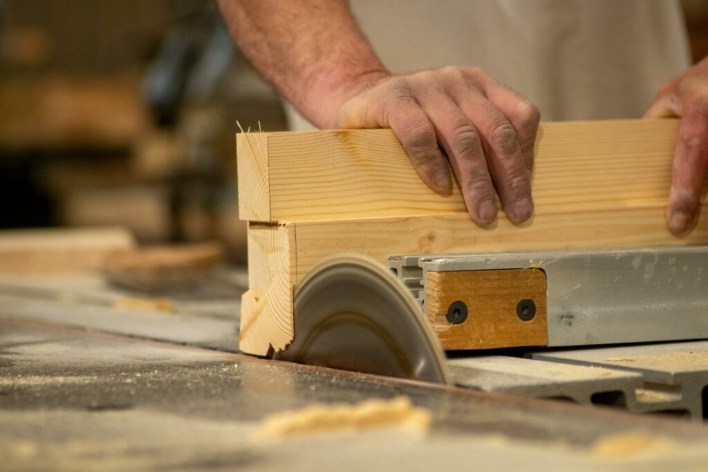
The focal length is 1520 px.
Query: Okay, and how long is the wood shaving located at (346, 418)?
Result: About 91 mm
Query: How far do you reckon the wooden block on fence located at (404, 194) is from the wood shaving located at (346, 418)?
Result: About 300 mm
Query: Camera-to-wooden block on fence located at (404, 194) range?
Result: About 1069 mm
